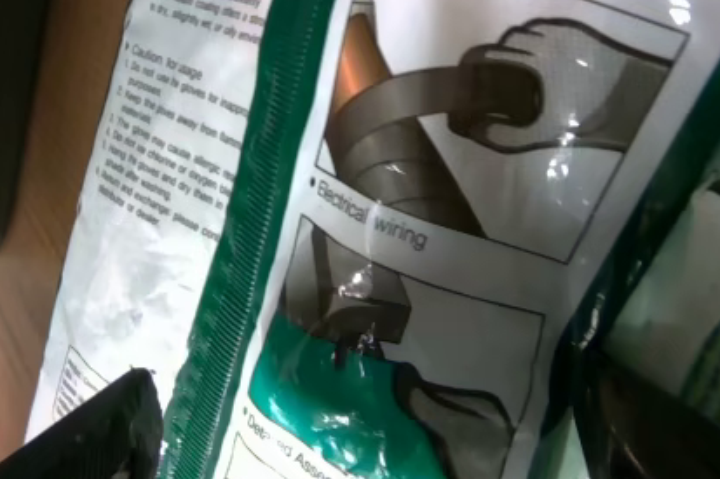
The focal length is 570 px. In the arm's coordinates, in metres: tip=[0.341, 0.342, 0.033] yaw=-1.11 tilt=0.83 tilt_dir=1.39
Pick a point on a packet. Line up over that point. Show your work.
Packet: at (342, 272)
Where the gripper would land: (352, 408)
Gap right in the picture ~ -0.001 m
Gap up in the picture ~ 0.023 m
Picture right, in the arm's axes = (cos(yaw), sin(yaw)) = (cos(-1.11), sin(-1.11)) = (0.445, -0.896)
Picture up, in the arm's axes = (-sin(yaw), cos(yaw)) = (0.896, 0.445)
Move = gap right * picture right + gap up * picture up = -0.001 * (0.445, -0.896) + 0.023 * (0.896, 0.445) = (0.020, 0.011) m
Goal = tip + move = (0.341, 0.342) + (0.020, 0.011) = (0.361, 0.353) m
Length of the move = sqrt(0.020**2 + 0.011**2) = 0.023 m
Already lined up (within 0.02 m)? 0.023 >= 0.02, so no
